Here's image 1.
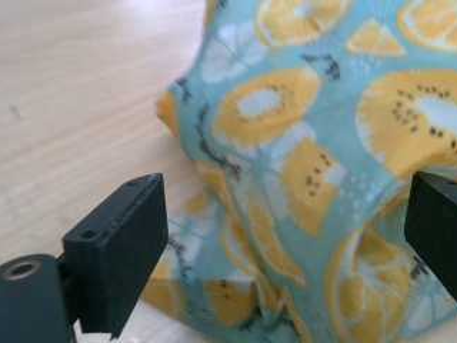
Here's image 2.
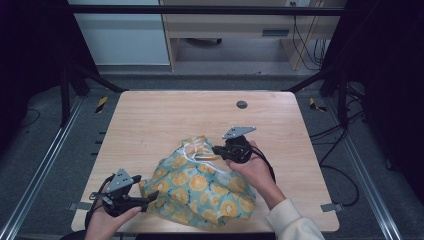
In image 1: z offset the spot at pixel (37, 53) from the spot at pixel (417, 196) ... 18 centimeters
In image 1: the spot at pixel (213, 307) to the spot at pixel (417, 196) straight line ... 10 centimeters
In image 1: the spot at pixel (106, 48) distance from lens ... 27 centimeters
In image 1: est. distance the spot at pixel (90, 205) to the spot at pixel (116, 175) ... 2 centimeters
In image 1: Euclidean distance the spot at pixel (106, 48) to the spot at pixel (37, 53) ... 5 centimeters
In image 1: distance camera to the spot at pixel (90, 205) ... 18 centimeters
